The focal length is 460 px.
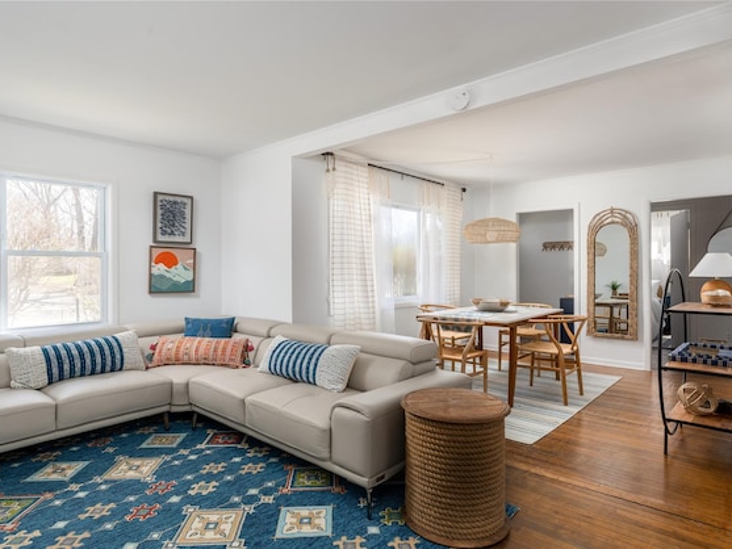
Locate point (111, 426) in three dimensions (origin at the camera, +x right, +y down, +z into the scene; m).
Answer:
(-1.96, 1.16, 3.42)

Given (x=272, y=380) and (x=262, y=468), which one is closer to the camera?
(x=262, y=468)

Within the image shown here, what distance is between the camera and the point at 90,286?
162 inches

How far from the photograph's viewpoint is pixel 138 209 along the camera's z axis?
437 cm

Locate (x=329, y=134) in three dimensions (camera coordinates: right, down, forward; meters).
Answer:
(-0.33, -1.23, 4.01)

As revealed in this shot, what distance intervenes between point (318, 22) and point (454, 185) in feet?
14.8

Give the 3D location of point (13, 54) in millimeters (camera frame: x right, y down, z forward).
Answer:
(-2016, -1260, 2525)

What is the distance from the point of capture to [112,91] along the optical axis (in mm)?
3070

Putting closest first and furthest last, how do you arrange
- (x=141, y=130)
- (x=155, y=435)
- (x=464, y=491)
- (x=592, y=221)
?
(x=464, y=491)
(x=155, y=435)
(x=141, y=130)
(x=592, y=221)

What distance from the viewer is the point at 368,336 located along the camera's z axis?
10.8ft

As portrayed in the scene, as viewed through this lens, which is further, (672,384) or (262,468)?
(672,384)

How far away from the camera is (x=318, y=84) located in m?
3.04

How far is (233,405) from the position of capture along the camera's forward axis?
307 centimetres

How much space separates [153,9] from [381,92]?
61.6 inches

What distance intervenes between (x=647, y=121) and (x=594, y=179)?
87.2 inches

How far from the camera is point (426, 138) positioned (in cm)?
431

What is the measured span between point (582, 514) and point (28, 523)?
2.74 m

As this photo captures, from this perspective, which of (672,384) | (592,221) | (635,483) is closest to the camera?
(635,483)

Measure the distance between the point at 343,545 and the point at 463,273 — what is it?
5211 mm

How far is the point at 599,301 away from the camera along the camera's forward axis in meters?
5.98

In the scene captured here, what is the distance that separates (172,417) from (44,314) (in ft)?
4.86

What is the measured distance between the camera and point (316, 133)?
4.10m

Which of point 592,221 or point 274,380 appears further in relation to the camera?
point 592,221
